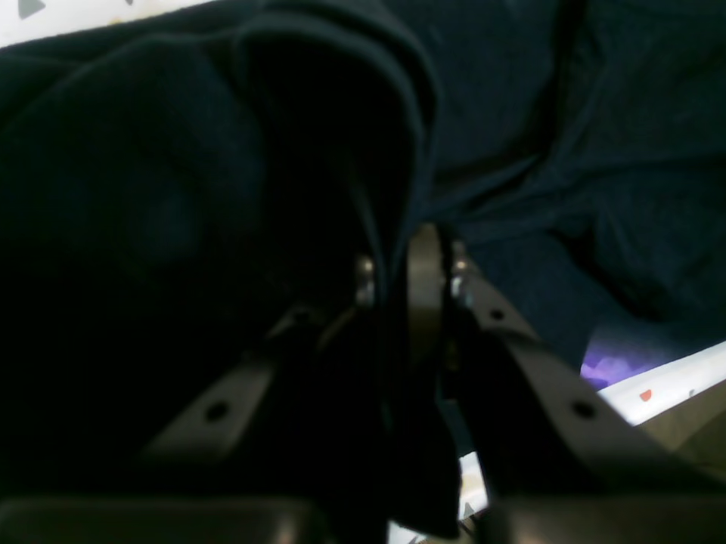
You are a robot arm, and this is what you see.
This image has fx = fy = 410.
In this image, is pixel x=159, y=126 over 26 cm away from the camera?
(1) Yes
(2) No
(2) No
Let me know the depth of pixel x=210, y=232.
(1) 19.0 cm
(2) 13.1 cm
(2) 13.1 cm
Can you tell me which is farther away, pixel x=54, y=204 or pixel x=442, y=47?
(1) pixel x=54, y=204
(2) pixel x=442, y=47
(2) pixel x=442, y=47
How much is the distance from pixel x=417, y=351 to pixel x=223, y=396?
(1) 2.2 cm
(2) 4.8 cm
(2) 4.8 cm
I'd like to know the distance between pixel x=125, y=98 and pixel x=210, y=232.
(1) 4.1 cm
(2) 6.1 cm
(1) 4.1 cm
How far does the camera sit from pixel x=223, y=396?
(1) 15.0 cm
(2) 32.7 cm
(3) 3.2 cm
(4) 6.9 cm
(4) 6.9 cm
